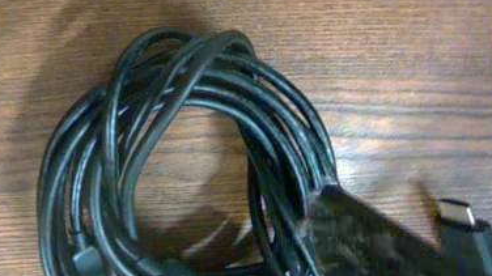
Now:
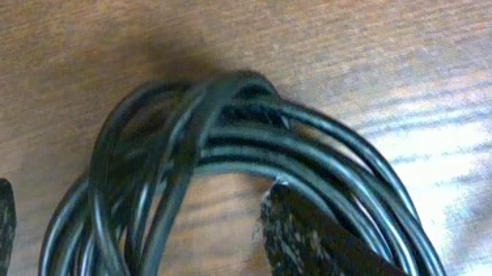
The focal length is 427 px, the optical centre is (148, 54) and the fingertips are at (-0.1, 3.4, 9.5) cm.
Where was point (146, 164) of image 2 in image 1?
[151, 86]
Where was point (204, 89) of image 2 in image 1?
[205, 40]
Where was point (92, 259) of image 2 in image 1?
[90, 152]
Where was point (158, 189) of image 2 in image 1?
[156, 107]
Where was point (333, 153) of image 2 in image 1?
[288, 107]
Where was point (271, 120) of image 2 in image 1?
[249, 73]
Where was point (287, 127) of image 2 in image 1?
[257, 82]
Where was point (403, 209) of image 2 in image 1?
[326, 157]
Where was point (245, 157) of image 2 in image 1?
[224, 98]
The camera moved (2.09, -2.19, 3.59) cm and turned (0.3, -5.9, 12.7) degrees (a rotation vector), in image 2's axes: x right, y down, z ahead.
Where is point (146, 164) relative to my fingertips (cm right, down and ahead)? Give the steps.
In image 1: (151, 86)
Lens distortion: small
Without the rotation = (151, 86) rotated by (-0.3, 5.9, -12.7) degrees = (202, 82)
Parallax in y = 82 − 164 = -82 px
Pixels from centre = 82 − 54 = 28 px
Depth = (focal length × move down − pixels from centre × move ahead) ÷ parallax = (427 × (-2.19) − 28 × 3.59) ÷ (-82) = (-935.13 − 100.52) ÷ (-82) = -1035.65 ÷ (-82) = 12.6 cm
Right of the camera = (x − centre x) × depth ÷ focal length = (146 − 148) × 12.6 ÷ 427 = -0.1 cm
Down from the camera = (y − centre y) × depth ÷ focal length = (164 − 54) × 12.6 ÷ 427 = 3.2 cm
Offset = (right, down, depth) − fingertips = (-0.1, 3.2, 12.6) − (-0.1, 3.4, 9.5) = (0.0, -0.2, 3.1) cm
Between the fingers? no
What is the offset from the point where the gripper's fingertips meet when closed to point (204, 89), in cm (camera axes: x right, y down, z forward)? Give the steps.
In image 1: (205, 40)
Lens distortion: small
Without the rotation = (205, 40) rotated by (-0.3, 5.9, -12.7) degrees = (246, 25)
Parallax in y = 25 − 89 = -64 px
Pixels from centre = 25 − 54 = -29 px
Depth = (focal length × move down − pixels from centre × move ahead) ÷ parallax = (427 × (-2.19) − (-29) × 3.59) ÷ (-64) = (-935.13 − (-104.11)) ÷ (-64) = -831.02 ÷ (-64) = 13.0 cm
Right of the camera = (x − centre x) × depth ÷ focal length = (204 − 148) × 13.0 ÷ 427 = 1.7 cm
Down from the camera = (y − centre y) × depth ÷ focal length = (89 − 54) × 13.0 ÷ 427 = 1.1 cm
Offset = (right, down, depth) − fingertips = (1.7, 1.1, 13.0) − (-0.1, 3.4, 9.5) = (1.8, -2.3, 3.5) cm
Between the fingers? no
